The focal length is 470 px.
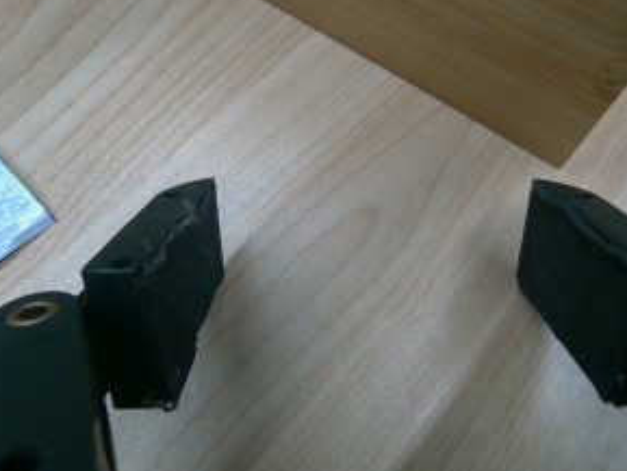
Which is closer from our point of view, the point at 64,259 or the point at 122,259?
the point at 122,259

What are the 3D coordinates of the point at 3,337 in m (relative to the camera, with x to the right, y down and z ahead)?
(-0.037, 0.012, 0.059)

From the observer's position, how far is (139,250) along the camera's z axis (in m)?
0.067

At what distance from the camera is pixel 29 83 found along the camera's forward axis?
13.0 cm

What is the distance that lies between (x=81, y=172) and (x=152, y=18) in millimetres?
53

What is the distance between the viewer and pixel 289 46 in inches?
5.19

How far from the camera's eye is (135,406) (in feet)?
0.229

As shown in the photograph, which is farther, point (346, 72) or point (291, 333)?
point (346, 72)

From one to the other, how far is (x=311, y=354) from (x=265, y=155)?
5.0 centimetres

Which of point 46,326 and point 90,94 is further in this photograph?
point 90,94

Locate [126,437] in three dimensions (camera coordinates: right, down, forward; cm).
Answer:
(-3.5, 3.8, 9.2)

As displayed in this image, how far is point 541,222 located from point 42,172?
0.113m

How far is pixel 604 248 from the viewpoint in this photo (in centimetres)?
6.3

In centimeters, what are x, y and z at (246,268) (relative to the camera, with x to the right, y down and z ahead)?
(-1.5, 0.7, 10.5)

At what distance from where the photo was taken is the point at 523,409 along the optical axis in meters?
0.090

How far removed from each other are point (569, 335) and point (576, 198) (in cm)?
2.3

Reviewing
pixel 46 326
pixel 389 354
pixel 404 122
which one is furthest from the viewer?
pixel 404 122

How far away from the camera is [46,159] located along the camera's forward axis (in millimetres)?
119

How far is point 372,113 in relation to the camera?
0.121m

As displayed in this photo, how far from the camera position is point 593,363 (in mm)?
70

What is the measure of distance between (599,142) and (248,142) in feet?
0.293

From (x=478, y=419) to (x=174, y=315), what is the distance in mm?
60

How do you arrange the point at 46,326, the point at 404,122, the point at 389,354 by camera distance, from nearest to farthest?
the point at 46,326 < the point at 389,354 < the point at 404,122
